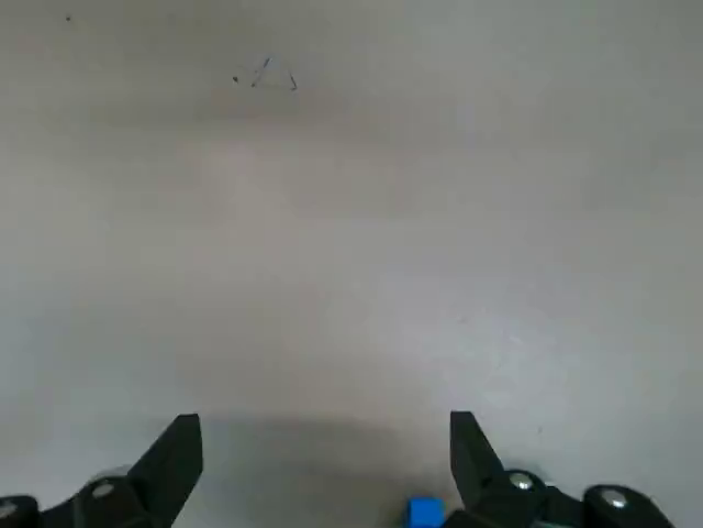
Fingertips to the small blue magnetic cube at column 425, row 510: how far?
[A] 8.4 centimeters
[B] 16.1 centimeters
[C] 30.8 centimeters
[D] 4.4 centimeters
B
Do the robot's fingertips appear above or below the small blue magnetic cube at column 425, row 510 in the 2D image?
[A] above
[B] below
A
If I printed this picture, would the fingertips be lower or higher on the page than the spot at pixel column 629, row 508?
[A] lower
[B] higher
B
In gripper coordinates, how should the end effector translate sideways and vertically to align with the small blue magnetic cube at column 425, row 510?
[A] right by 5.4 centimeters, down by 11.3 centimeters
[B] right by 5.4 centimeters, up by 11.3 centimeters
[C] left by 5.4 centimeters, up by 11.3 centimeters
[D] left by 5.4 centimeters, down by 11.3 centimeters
A
